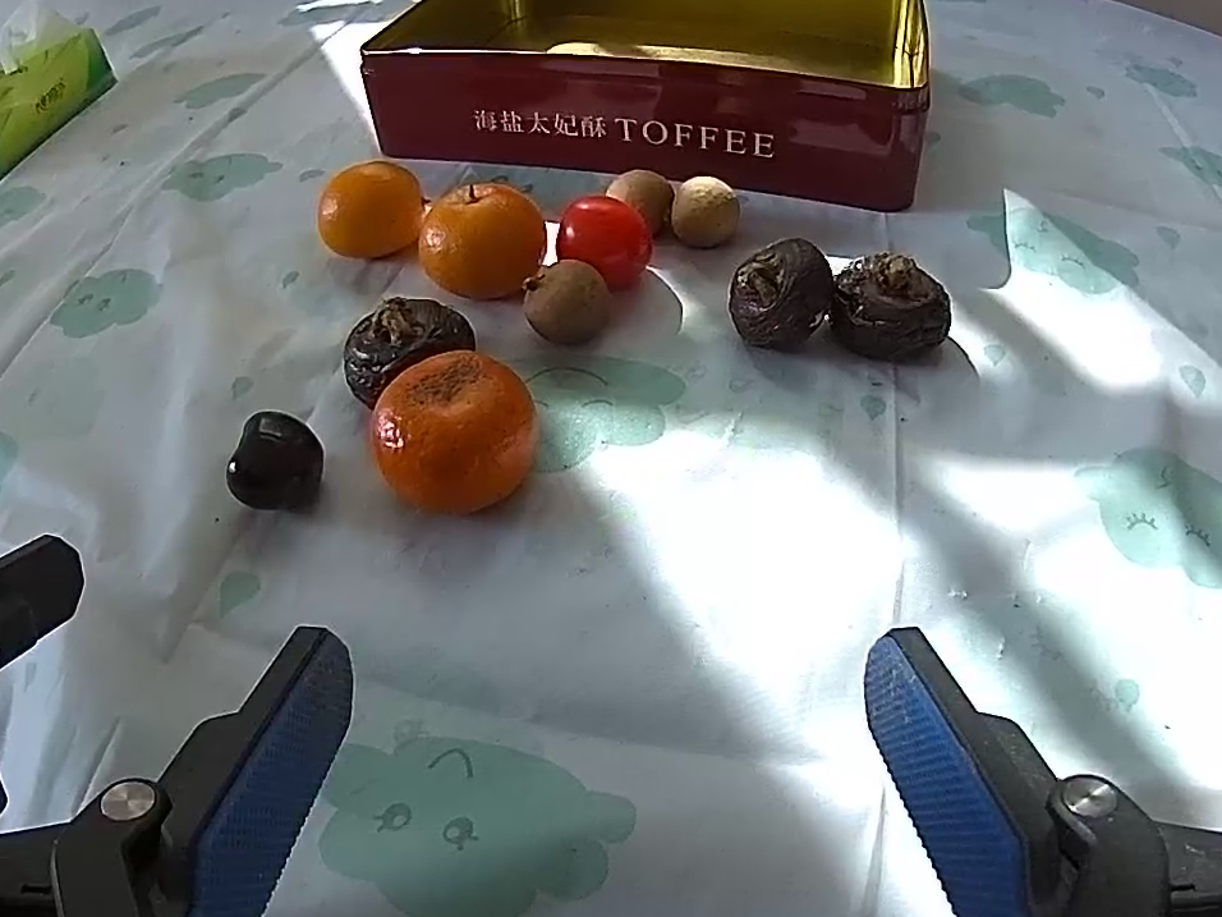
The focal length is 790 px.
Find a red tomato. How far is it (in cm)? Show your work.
Location: (605, 241)
Endpoints: (562, 214), (649, 261)
Size in the image = √((649 − 562)² + (261 − 214)²) = 99 px
Actual size ≈ 3.1 cm
Distance = focal length × actual size ÷ size in the image = 790 × 3.1 ÷ 99 = 24.7 cm
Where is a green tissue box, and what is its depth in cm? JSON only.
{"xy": [21, 110], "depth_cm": 38.9}
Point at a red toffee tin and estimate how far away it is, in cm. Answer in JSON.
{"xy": [647, 142], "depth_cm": 28.8}
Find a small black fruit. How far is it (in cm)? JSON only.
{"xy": [276, 462], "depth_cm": 19.4}
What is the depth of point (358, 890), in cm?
13.7
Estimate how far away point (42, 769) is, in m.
0.15
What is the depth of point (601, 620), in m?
0.18
